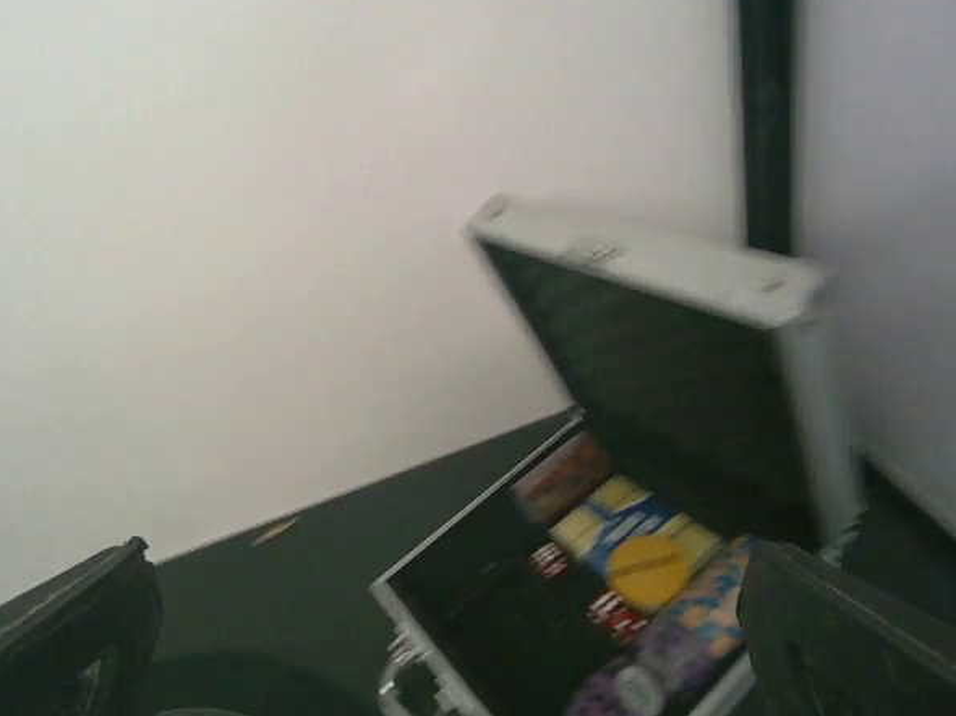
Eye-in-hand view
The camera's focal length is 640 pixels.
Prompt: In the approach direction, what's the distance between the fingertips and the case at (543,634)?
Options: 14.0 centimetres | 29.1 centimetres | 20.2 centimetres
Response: 20.2 centimetres

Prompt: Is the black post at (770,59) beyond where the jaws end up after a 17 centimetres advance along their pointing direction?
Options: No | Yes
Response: Yes

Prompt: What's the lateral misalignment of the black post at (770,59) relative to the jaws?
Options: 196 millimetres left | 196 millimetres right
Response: 196 millimetres right

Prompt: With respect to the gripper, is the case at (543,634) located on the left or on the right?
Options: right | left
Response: right

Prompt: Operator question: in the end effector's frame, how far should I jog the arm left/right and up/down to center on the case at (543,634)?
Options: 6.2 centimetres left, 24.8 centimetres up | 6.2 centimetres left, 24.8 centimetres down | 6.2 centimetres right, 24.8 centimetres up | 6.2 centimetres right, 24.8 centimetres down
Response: 6.2 centimetres right, 24.8 centimetres down

